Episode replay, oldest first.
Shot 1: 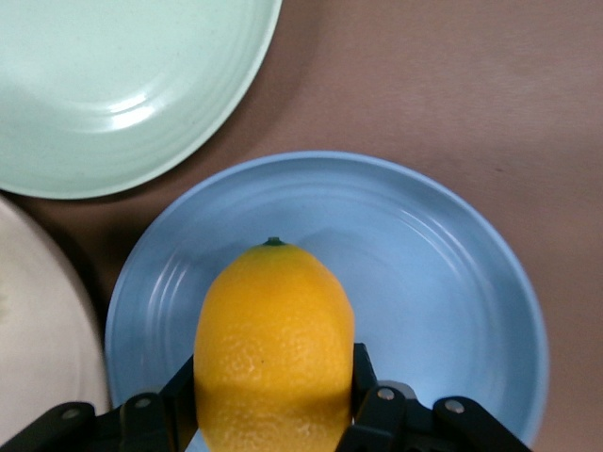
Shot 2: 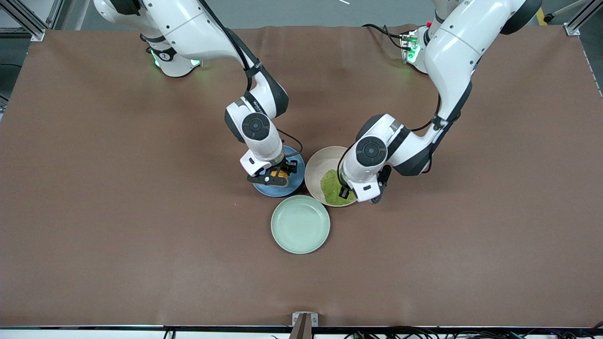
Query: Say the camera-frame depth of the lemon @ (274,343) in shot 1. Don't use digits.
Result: Eleven centimetres.
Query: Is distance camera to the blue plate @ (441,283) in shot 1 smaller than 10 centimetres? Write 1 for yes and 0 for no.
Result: 0
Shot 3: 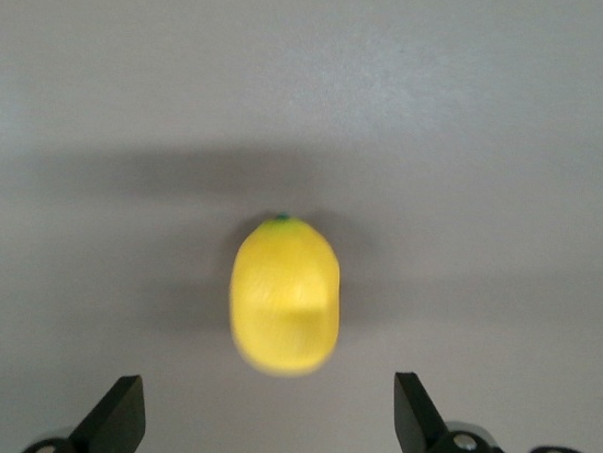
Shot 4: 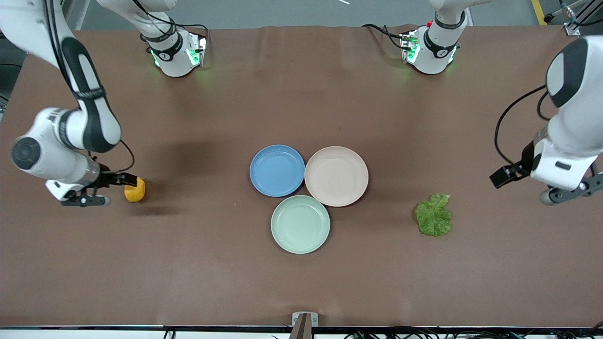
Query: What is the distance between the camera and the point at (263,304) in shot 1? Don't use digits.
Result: Twelve centimetres.
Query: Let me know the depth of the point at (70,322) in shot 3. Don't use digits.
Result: Twenty-seven centimetres.
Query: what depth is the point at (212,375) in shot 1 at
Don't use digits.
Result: Eleven centimetres.
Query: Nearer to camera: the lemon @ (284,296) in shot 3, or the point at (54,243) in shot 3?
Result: The lemon @ (284,296) in shot 3.
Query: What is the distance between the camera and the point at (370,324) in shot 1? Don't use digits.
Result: Seventeen centimetres.
